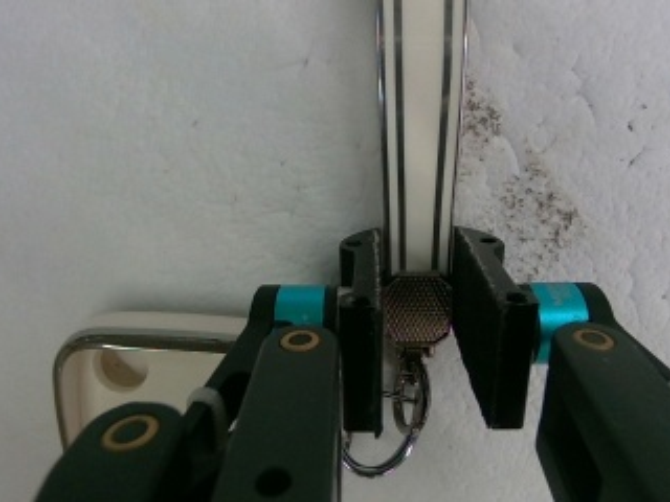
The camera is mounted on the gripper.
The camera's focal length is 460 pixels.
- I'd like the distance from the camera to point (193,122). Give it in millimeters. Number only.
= 106
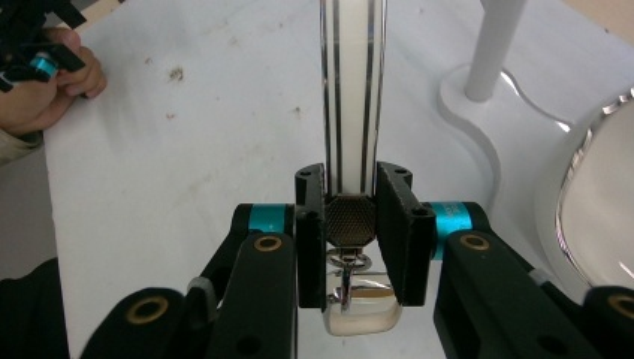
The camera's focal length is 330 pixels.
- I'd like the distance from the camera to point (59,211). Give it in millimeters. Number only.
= 318
